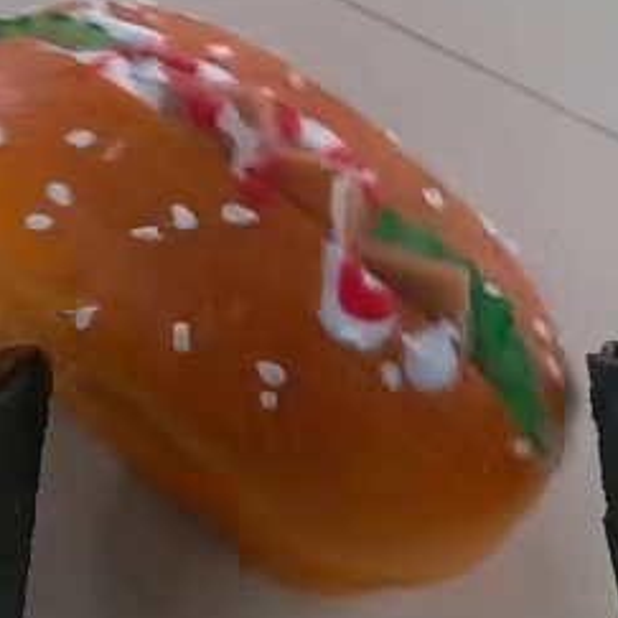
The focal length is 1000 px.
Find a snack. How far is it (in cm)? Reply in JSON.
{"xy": [316, 347], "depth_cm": 9.3}
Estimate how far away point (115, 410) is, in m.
0.10
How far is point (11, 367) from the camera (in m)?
0.10
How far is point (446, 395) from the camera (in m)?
0.09
